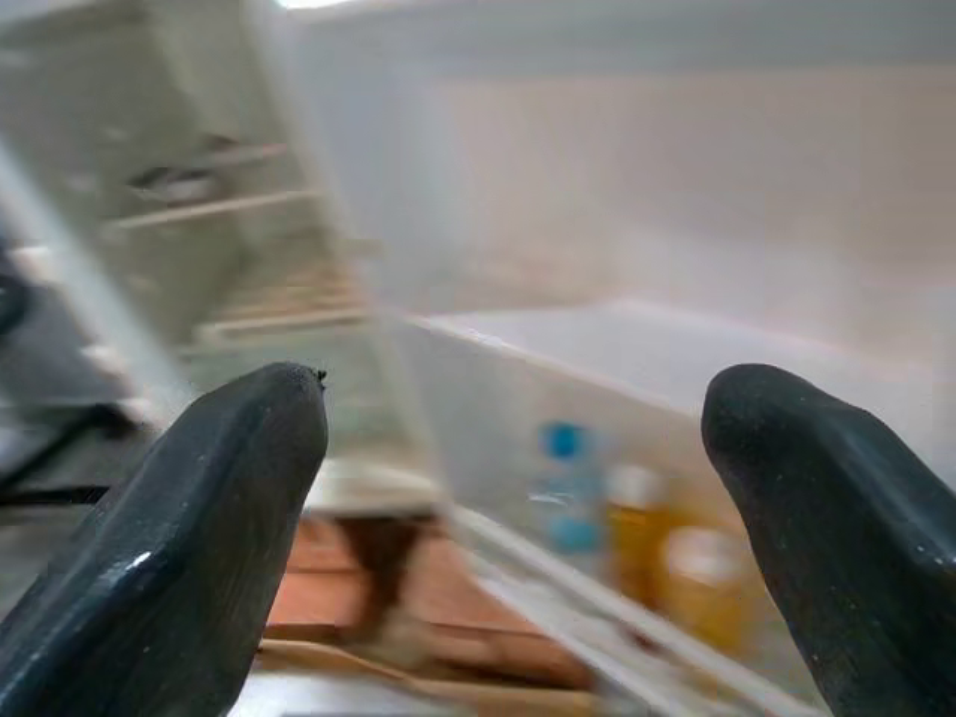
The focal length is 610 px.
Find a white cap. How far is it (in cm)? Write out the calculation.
Pixel: (635, 486)
Endpoints: (635, 507), (640, 466)
Apparent size = √((640 − 635)² + (507 − 466)²) = 41 px
Real size ≈ 3.1 cm
Depth = focal length × real size / apparent size = 610 × 3.1 / 41 = 46.1 cm
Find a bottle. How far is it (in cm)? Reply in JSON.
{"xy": [565, 496], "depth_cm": 49.7}
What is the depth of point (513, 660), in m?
0.800
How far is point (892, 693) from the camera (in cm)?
6.3
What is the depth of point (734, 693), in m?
0.437
